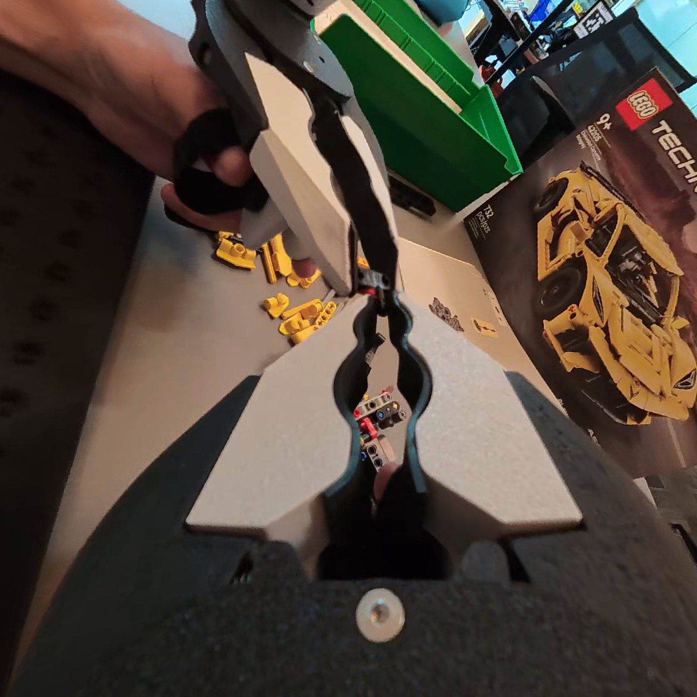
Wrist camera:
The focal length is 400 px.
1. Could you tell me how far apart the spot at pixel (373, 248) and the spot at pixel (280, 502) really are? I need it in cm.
12.6
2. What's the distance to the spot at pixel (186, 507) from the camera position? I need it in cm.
7.0
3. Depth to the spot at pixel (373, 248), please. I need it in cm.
17.3
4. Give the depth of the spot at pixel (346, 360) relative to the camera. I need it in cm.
10.1
